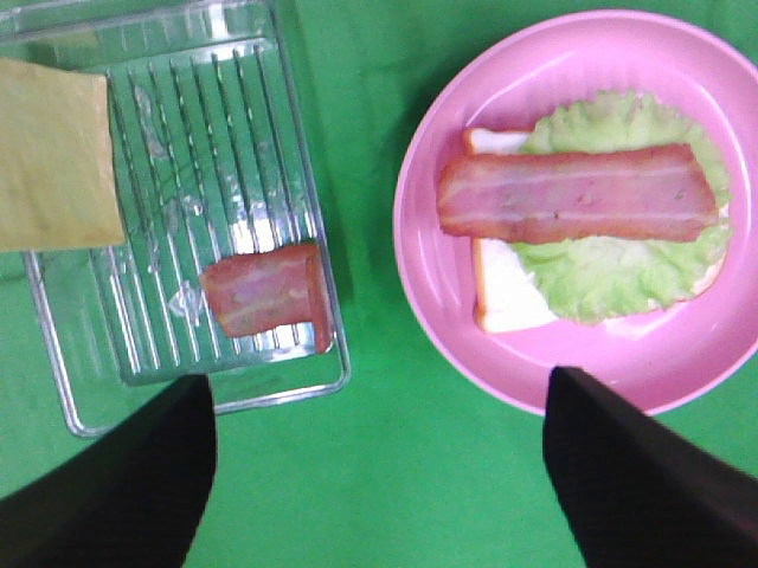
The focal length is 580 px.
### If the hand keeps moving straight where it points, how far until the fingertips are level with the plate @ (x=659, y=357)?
7.0 inches

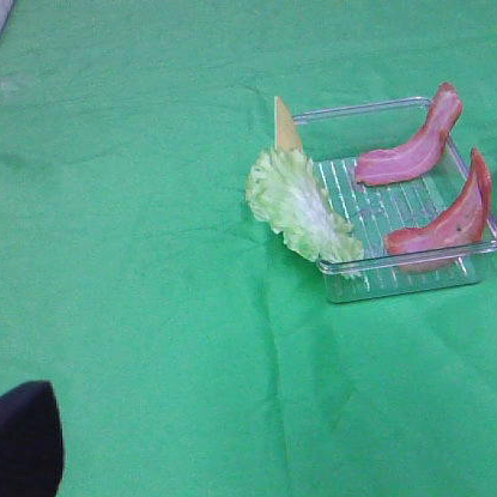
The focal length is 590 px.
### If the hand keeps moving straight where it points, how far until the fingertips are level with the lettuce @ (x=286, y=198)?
12.7 inches

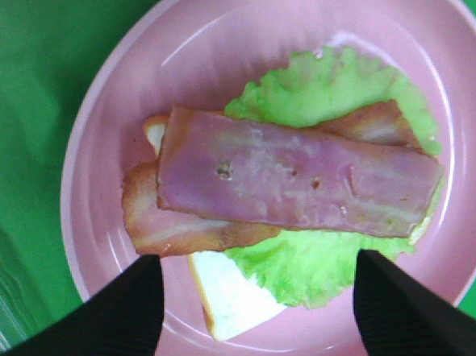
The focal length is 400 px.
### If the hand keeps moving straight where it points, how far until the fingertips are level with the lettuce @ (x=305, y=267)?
2.3 inches

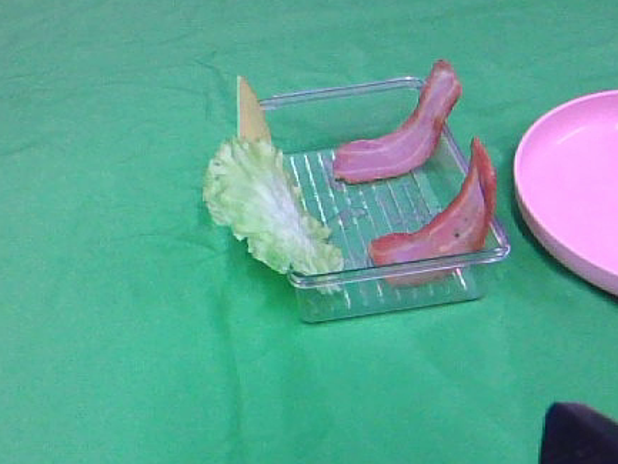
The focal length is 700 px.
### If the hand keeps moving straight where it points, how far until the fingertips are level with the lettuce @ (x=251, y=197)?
12.8 inches

